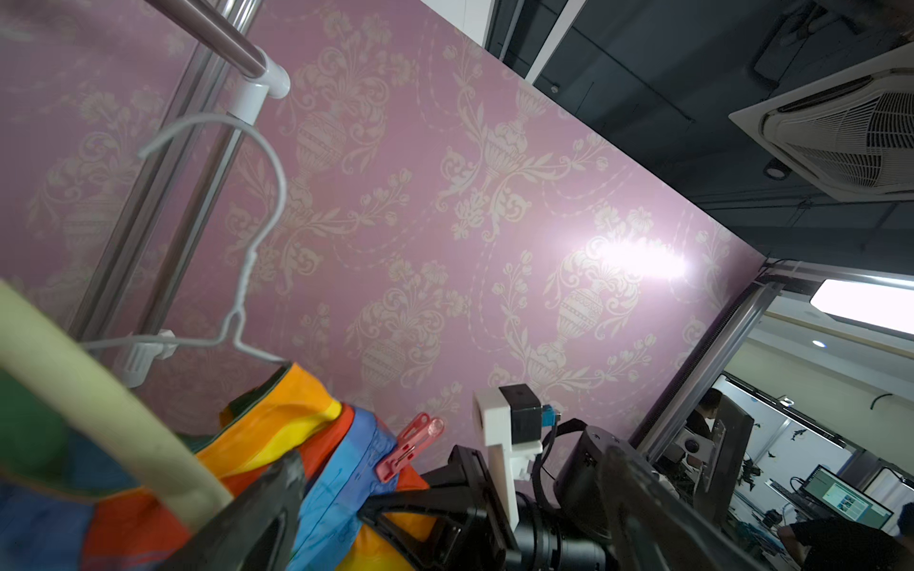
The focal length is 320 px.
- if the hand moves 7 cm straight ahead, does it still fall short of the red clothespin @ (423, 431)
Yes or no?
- yes
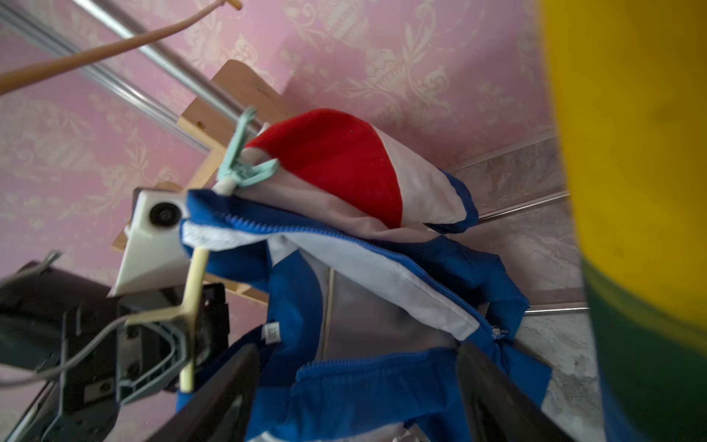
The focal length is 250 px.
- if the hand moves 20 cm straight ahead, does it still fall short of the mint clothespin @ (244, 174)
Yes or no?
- no
